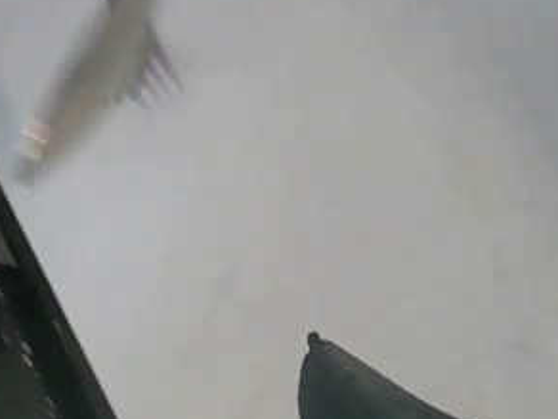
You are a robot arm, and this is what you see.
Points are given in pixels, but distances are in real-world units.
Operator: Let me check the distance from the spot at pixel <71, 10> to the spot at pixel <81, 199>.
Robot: 97 mm
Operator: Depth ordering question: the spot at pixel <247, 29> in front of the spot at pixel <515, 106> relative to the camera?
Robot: no
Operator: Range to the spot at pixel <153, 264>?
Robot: 350 mm
